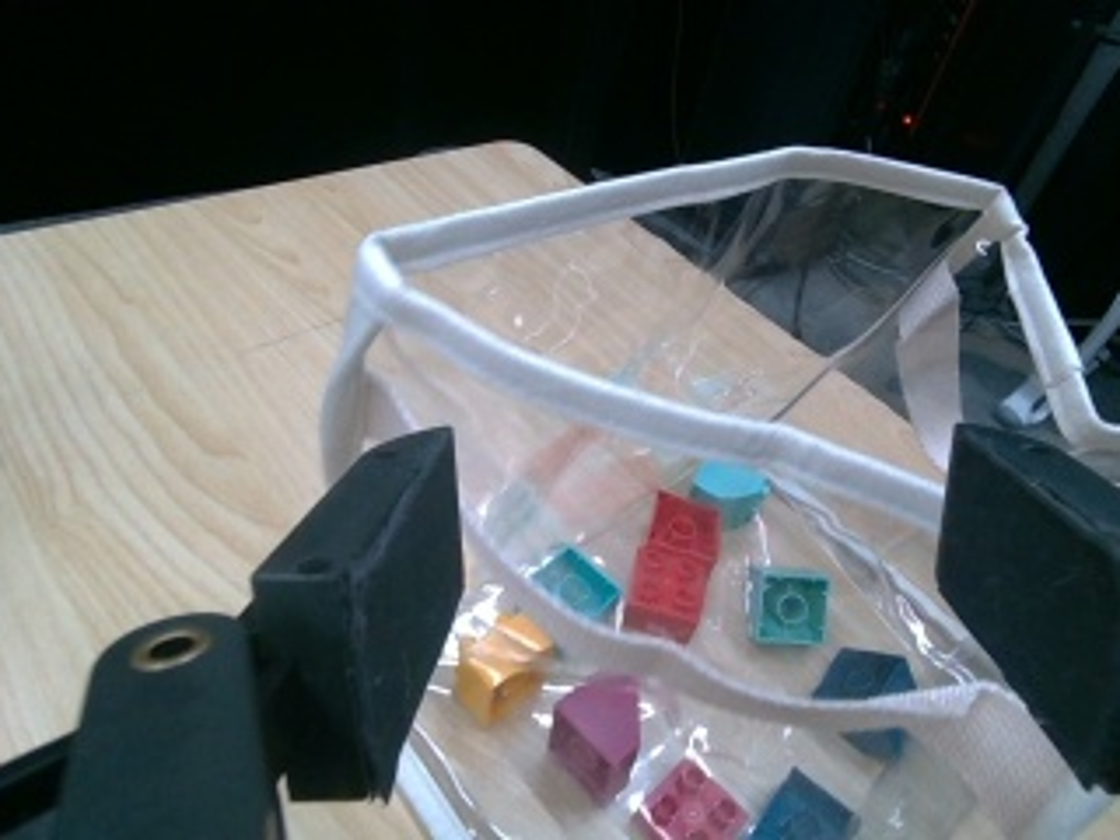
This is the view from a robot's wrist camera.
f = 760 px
[request] Is the teal brick located at <789, 614> farther from the camera than the yellow brick located at <498, 670>, or is it the other way around?
[reply] The teal brick.
[request] What's the teal brick located at <789, 614>'s width?
[reply] ~3.6 cm.
[request] Can you tell how far the red brick located at <677, 565> is from the camera?
[reply] ~34.6 cm.
